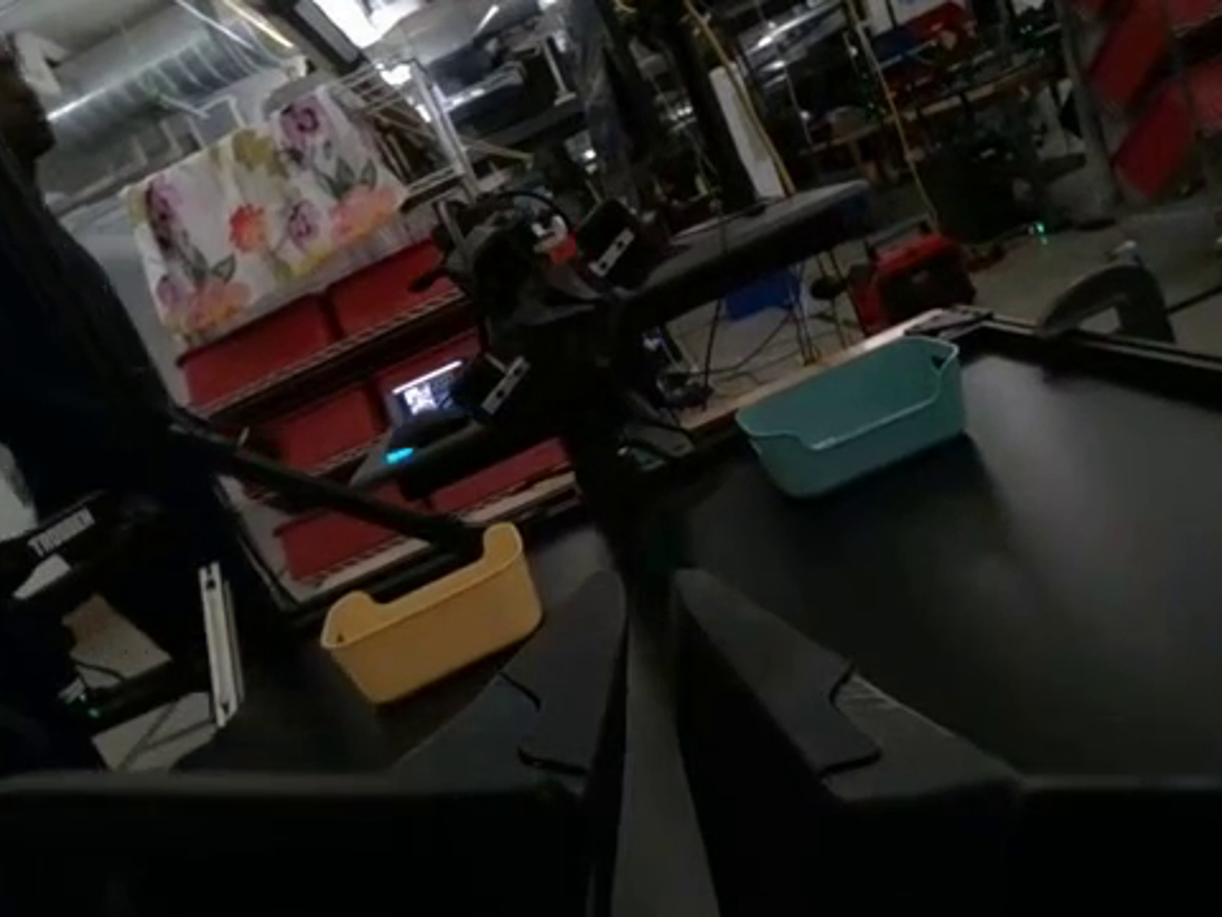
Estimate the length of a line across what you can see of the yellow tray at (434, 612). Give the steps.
Real size ≈ 14.5 cm
Opposite edges: (338, 665), (531, 572)
Apparent size = √((531 − 338)² + (665 − 572)²) = 214 px
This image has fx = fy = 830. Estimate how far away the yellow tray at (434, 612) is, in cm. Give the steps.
Depth = focal length × real size ÷ apparent size = 830 × 14.5 ÷ 214 = 56.2 cm
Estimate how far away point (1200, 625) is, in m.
0.33
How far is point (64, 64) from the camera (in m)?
3.96
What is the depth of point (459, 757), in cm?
6.0
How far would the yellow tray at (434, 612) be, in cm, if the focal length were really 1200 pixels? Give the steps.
Depth = focal length × real size ÷ apparent size = 1200 × 14.5 ÷ 214 = 81.3 cm
